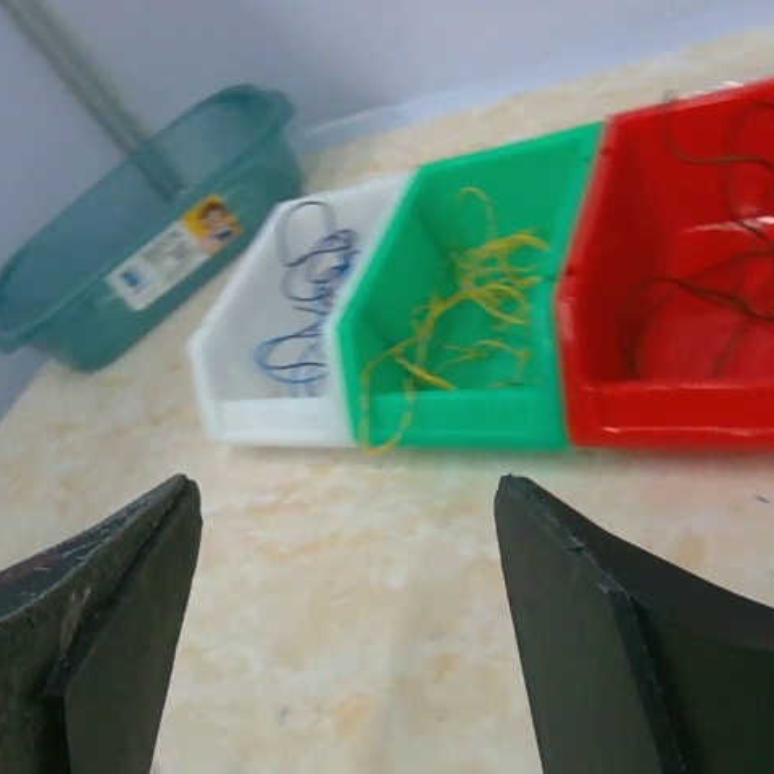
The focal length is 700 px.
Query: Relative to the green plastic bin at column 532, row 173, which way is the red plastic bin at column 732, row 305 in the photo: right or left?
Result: right
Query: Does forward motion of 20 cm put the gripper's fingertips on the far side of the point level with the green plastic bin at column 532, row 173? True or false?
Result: false
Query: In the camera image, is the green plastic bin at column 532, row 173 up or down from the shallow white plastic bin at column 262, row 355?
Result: up
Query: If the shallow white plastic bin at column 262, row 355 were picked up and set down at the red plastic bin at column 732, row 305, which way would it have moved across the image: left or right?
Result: right
